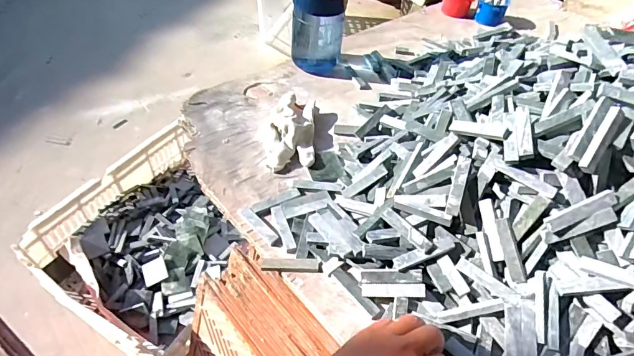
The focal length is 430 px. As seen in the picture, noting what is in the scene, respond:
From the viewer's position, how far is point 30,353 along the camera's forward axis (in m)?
0.458

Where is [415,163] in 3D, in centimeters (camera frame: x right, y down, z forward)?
(11.1, -1.6, 48.0)

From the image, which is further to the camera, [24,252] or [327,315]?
[24,252]

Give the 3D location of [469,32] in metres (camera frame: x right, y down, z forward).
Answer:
(0.290, -0.278, 0.811)

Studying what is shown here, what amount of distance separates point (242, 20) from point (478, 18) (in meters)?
0.883

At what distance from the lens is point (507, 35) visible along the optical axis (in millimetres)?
799

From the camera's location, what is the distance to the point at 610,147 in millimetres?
376

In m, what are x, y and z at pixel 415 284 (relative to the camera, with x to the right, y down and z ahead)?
(0.100, 0.107, 0.429)

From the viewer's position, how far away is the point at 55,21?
1.014 metres

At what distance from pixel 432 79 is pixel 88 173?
0.758m

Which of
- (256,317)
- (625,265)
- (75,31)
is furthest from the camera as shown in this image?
(75,31)

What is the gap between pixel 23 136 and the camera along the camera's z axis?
0.895 metres

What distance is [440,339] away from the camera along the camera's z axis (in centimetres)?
37.9

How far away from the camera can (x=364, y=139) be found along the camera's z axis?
0.591m

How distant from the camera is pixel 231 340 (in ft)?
2.064

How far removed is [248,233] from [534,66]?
1.309ft

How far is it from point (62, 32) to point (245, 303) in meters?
0.844

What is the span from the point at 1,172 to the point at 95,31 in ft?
1.538

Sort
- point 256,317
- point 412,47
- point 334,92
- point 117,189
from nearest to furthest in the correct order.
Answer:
point 256,317 → point 334,92 → point 412,47 → point 117,189

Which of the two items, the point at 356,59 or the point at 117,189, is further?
the point at 117,189

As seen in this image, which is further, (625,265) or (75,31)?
(75,31)

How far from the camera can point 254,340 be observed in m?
0.583

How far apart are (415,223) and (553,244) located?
0.426 feet
